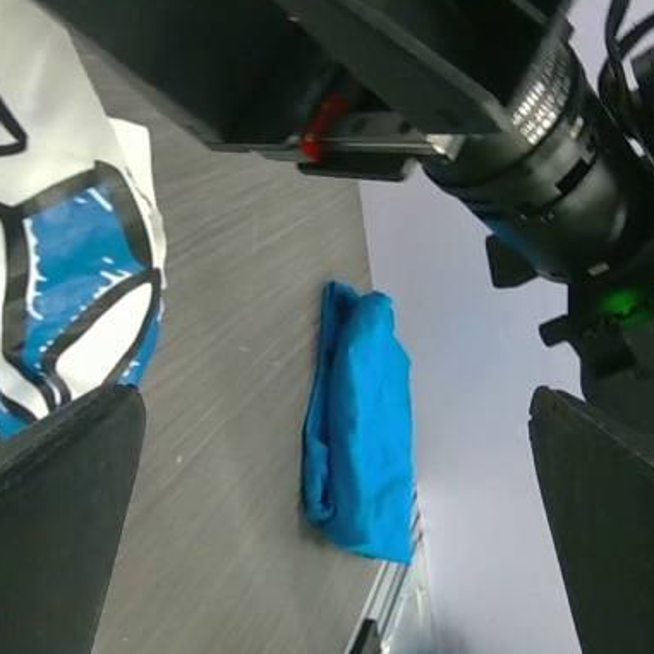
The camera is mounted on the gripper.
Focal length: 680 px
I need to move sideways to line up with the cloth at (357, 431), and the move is 11 mm to the right.
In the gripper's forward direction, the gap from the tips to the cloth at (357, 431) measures 188 mm.
